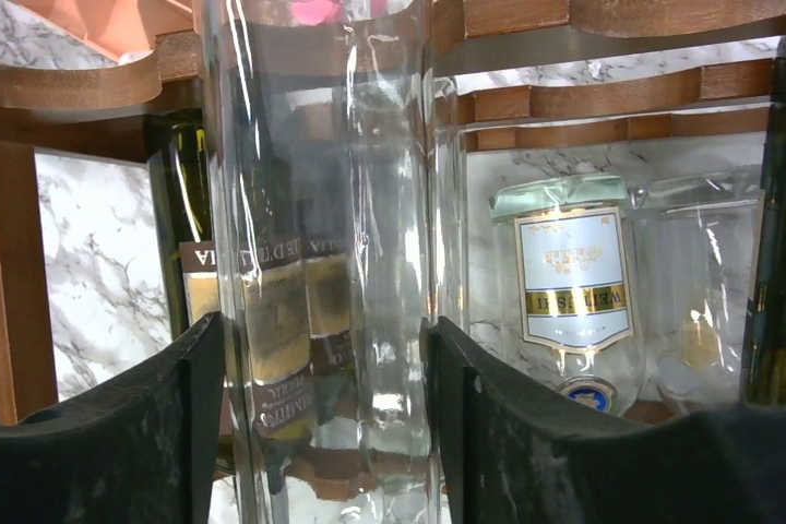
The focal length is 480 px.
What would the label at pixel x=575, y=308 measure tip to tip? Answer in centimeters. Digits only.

8.5

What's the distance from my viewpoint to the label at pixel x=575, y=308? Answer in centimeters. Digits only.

28.4

